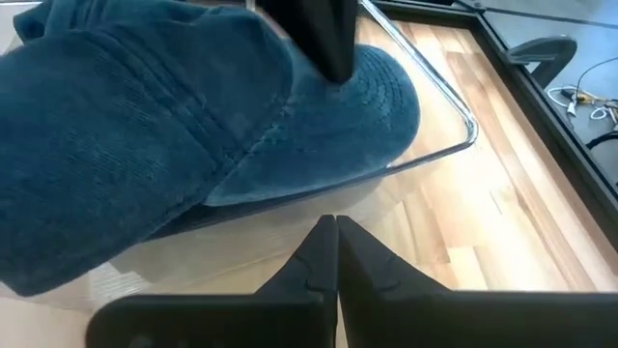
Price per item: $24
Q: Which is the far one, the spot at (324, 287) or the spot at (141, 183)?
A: I think the spot at (141, 183).
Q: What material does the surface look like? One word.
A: Wood
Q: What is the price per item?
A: $24
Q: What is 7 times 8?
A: Seven times eight is 56.
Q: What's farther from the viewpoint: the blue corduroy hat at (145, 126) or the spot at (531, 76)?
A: The spot at (531, 76) is the more distant one.
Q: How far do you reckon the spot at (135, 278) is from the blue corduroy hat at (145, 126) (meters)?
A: Straight line: 0.137 metres.
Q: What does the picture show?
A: A close view from a gripper shows blue caps in a clear container on a wooden surface.
